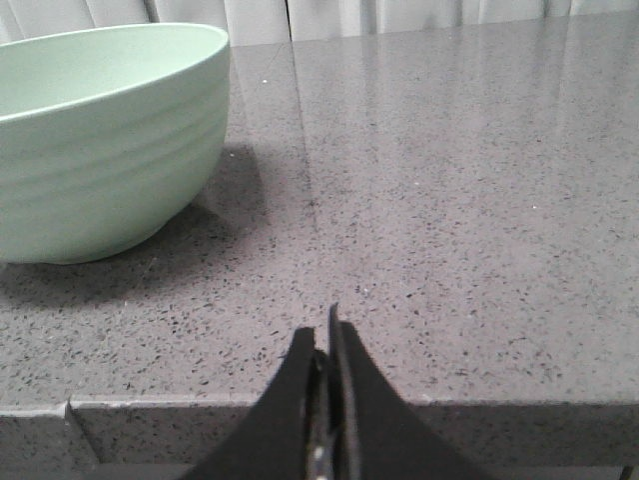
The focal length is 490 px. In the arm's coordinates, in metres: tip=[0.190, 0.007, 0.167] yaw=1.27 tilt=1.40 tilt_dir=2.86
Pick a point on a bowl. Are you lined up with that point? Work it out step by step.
Bowl: at (100, 140)
Spot straight below the gripper: below the image
Error right in the image ≈ -0.087 m
Error up in the image ≈ 0.106 m
Image right, in the arm's axes = (cos(yaw), sin(yaw)) = (cos(1.27), sin(1.27)) = (0.296, 0.955)
Image up, in the arm's axes = (-sin(yaw), cos(yaw)) = (-0.955, 0.296)
Move = error right * image right + error up * image up = -0.087 * (0.296, 0.955) + 0.106 * (-0.955, 0.296) = (-0.127, -0.052) m
New position = tip + move = (0.190, 0.007) + (-0.127, -0.052) = (0.063, -0.045) m
Length of the move = sqrt((-0.127)^2 + (-0.052)^2) = 0.137 m
Lined up (within 0.02 m)? 0.137 >= 0.02, so no
